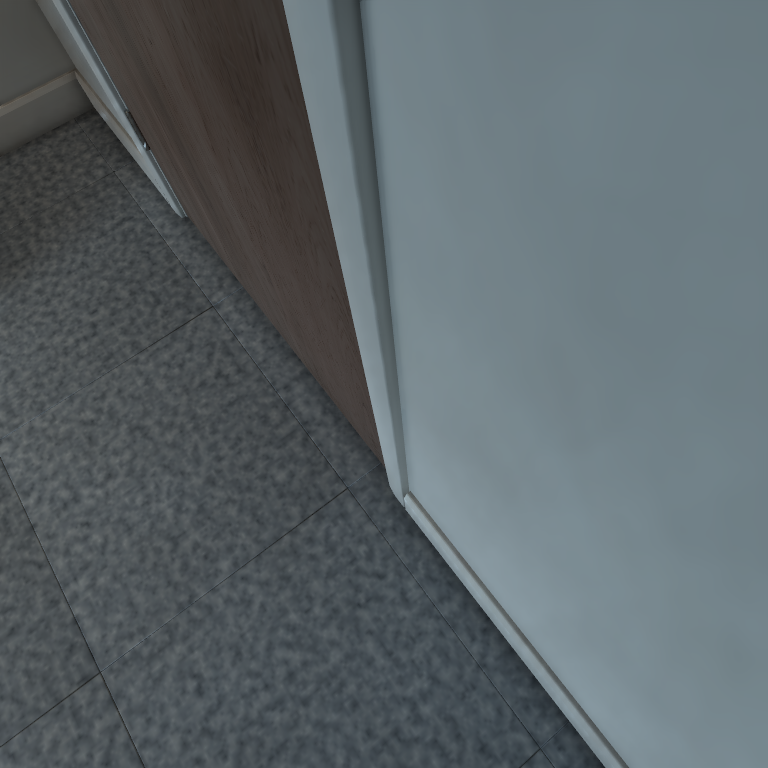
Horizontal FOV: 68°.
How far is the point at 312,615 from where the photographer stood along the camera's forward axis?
955 millimetres

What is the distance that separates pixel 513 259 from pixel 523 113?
0.069m

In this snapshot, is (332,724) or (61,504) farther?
(61,504)

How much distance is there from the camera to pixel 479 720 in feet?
2.874

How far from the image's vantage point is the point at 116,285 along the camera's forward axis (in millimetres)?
1264

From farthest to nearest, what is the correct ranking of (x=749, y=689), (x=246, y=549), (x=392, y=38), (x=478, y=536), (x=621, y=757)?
(x=246, y=549)
(x=621, y=757)
(x=478, y=536)
(x=749, y=689)
(x=392, y=38)

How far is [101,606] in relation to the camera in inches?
38.68

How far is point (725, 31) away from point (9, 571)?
1.230 metres

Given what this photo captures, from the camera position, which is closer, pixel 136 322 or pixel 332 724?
pixel 332 724

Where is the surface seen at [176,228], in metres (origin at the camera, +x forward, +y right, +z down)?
(1.322, -0.479, -0.359)

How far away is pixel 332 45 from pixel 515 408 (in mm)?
213

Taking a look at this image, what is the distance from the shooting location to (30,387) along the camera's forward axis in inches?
46.11

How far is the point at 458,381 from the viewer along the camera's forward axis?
403 mm

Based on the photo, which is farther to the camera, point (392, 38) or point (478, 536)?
point (478, 536)

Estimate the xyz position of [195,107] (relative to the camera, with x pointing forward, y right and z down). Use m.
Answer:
(0.591, -0.195, -0.286)

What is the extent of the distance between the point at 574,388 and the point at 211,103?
44.3cm

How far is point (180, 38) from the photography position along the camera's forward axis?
1.588 feet

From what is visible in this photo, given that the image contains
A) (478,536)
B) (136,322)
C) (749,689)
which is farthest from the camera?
(136,322)

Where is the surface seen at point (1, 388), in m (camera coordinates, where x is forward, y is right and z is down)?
(1.175, -0.785, 0.009)

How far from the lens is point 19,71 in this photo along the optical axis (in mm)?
1360

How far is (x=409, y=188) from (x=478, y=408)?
0.170m

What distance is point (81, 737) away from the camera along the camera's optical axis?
902 millimetres

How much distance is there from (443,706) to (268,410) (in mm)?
594
